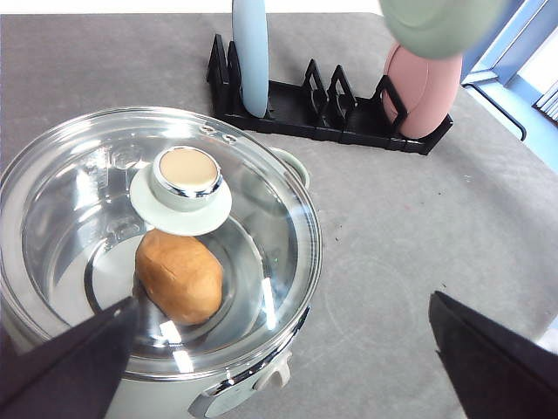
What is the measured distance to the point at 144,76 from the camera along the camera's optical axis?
0.615 m

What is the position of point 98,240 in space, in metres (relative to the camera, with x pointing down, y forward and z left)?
(0.030, 0.377, 0.181)

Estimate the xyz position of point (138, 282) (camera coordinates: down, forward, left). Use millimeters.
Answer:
(70, 377, 144)

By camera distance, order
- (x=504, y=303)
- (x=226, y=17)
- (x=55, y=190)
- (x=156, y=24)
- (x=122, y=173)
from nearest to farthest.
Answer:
1. (x=55, y=190)
2. (x=122, y=173)
3. (x=504, y=303)
4. (x=156, y=24)
5. (x=226, y=17)

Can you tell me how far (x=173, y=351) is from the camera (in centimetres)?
34.7

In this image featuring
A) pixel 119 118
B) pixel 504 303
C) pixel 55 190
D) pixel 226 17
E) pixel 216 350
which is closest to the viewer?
pixel 216 350

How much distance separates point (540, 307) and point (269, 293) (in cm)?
45.4

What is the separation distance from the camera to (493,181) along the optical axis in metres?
0.776

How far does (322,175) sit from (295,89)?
0.194 meters

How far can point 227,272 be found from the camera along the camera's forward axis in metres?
0.420

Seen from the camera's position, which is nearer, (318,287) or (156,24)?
(318,287)

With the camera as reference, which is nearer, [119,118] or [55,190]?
[55,190]

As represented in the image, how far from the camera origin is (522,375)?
7.7cm

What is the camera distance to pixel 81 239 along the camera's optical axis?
363mm

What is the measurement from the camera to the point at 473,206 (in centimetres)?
70.3

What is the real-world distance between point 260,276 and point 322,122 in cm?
33.3

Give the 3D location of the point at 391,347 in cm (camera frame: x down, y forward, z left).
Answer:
(16.4, 46.9, -12.0)

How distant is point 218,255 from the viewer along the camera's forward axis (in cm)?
42.6

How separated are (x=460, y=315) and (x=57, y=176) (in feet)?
1.056

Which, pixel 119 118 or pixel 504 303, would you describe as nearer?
pixel 119 118

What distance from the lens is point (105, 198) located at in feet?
1.227

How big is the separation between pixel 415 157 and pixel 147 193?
0.573 metres

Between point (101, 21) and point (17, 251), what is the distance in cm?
54.4
